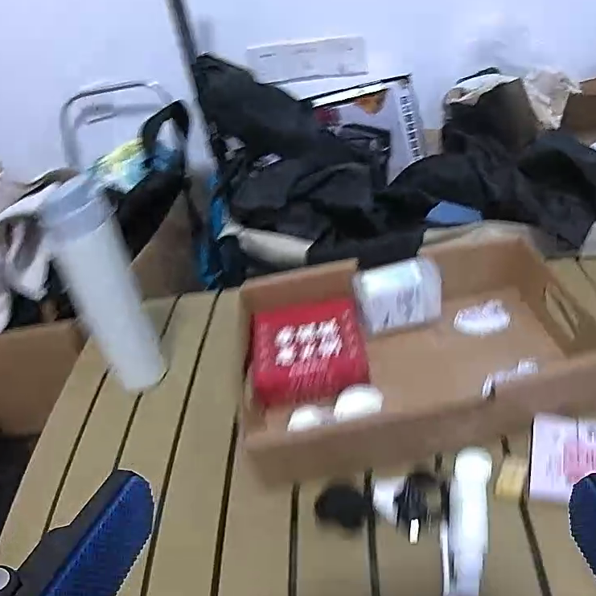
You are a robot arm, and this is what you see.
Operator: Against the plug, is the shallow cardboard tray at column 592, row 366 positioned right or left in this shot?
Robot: right
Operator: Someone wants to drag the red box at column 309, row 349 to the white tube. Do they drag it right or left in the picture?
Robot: right
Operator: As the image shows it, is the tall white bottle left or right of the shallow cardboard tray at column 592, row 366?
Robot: left
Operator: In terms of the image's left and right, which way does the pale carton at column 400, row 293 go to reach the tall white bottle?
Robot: left
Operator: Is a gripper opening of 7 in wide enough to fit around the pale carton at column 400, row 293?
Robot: yes
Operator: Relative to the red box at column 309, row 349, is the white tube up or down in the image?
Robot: down
